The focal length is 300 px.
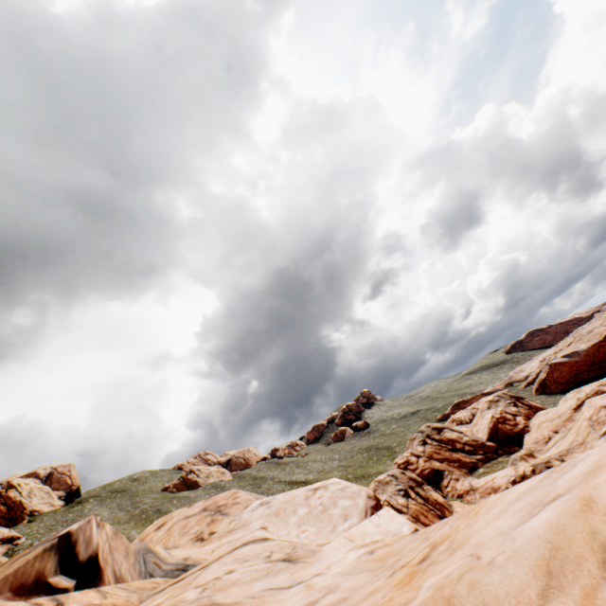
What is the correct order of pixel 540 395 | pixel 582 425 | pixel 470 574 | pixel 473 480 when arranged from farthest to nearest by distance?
pixel 540 395 → pixel 473 480 → pixel 582 425 → pixel 470 574

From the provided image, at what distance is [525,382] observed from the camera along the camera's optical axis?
71.2m

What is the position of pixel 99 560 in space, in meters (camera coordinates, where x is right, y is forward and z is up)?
(-6.26, 9.34, -7.93)

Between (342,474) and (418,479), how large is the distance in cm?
2637

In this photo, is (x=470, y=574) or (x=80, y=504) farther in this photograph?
(x=80, y=504)

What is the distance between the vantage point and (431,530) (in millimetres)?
5020

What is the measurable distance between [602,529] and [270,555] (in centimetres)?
740

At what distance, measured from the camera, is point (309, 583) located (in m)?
5.33

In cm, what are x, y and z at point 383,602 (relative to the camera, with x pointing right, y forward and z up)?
(86, 326, -323)

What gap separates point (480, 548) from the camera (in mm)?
2758

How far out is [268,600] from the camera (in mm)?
5141

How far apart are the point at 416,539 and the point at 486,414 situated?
59.9 m

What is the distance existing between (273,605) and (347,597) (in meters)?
1.47

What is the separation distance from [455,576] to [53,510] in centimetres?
10281

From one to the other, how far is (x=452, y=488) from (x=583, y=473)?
4978cm

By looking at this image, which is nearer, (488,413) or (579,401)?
(579,401)

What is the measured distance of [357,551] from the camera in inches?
236

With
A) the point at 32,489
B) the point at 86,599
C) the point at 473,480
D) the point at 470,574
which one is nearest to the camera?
the point at 470,574

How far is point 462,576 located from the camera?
8.20 ft

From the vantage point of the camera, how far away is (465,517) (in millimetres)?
4188

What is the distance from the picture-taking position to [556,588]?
1.89m

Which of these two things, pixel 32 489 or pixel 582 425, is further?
pixel 32 489

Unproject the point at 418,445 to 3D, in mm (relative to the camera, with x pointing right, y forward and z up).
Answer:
(19530, 51438, -24192)
